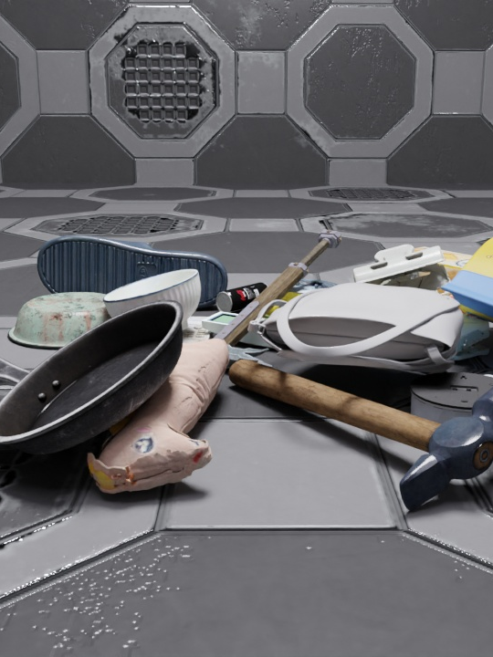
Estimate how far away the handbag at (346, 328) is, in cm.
81.1
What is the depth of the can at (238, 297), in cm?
116.5
